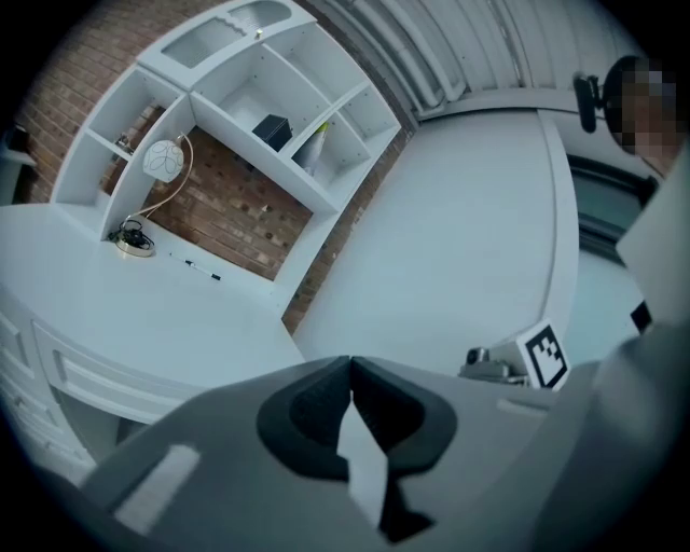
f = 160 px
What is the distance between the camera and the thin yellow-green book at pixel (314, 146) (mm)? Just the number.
540
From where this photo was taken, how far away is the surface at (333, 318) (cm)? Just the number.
87.8
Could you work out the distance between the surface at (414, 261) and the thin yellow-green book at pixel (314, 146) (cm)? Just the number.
65.4
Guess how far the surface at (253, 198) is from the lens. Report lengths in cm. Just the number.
68.0
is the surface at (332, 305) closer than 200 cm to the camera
yes
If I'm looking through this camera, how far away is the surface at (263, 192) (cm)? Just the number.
69.6
